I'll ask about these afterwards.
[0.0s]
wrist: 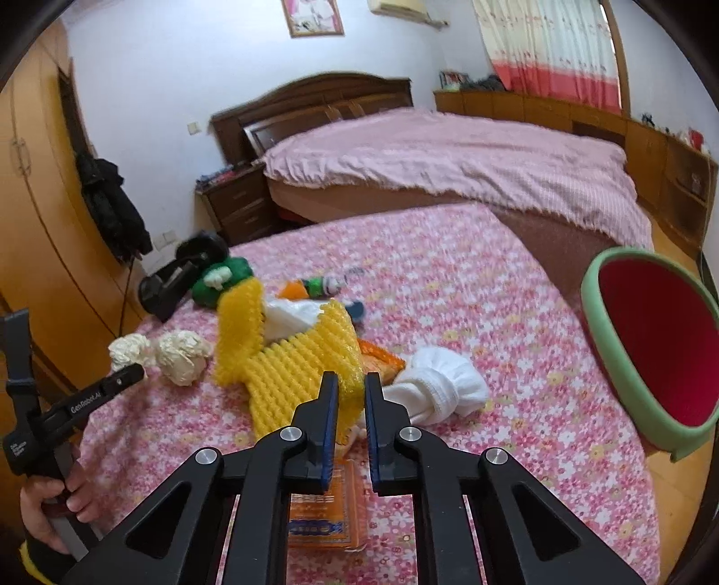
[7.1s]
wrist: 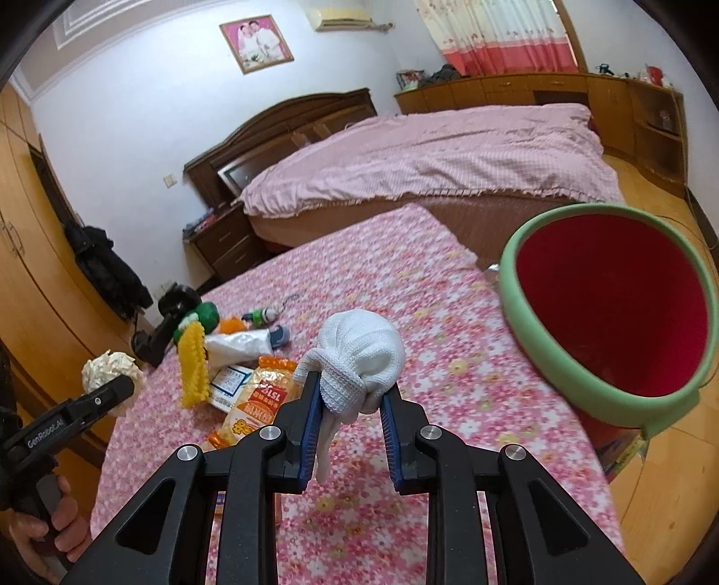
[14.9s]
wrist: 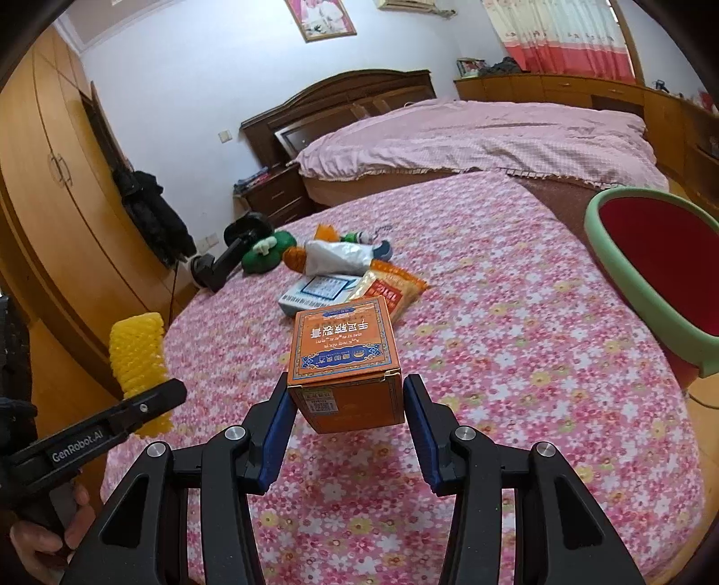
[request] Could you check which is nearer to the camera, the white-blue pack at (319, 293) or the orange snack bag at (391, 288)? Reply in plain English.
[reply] Between the white-blue pack at (319, 293) and the orange snack bag at (391, 288), the one that comes first in depth is the orange snack bag.
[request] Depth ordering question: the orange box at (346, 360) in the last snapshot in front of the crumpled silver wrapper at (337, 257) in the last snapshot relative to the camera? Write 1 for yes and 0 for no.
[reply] 1
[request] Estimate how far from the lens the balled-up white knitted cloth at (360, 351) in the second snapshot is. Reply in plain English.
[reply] From where the picture was taken, the balled-up white knitted cloth at (360, 351) in the second snapshot is about 0.4 ft away.
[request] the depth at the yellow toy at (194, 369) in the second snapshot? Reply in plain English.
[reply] The estimated depth of the yellow toy at (194, 369) in the second snapshot from the camera is 0.8 ft.
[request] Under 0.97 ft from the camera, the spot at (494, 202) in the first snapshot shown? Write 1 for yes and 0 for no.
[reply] 0
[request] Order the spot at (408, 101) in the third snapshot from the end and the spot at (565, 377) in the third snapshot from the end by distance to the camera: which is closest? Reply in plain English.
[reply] When the spot at (408, 101) in the third snapshot from the end and the spot at (565, 377) in the third snapshot from the end are compared by distance to the camera, the closer is the spot at (565, 377) in the third snapshot from the end.
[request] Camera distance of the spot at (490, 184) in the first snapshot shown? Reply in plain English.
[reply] The distance from the camera to the spot at (490, 184) in the first snapshot shown is 2.2 ft.
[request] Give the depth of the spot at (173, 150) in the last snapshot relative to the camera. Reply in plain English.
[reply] Seen from the camera, the spot at (173, 150) in the last snapshot lies at a depth of 4.8 ft.
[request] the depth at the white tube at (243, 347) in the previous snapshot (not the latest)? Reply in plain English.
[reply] The white tube at (243, 347) in the previous snapshot (not the latest) appears at a camera distance of 0.9 ft.
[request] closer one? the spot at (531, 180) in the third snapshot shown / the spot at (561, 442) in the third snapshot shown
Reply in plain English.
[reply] Weighing the spot at (531, 180) in the third snapshot shown against the spot at (561, 442) in the third snapshot shown for camera distance, the nearer is the spot at (561, 442) in the third snapshot shown.
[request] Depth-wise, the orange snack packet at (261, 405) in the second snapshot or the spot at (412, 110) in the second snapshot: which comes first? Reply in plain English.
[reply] Of the orange snack packet at (261, 405) in the second snapshot and the spot at (412, 110) in the second snapshot, the lower depth value goes to the orange snack packet at (261, 405) in the second snapshot.
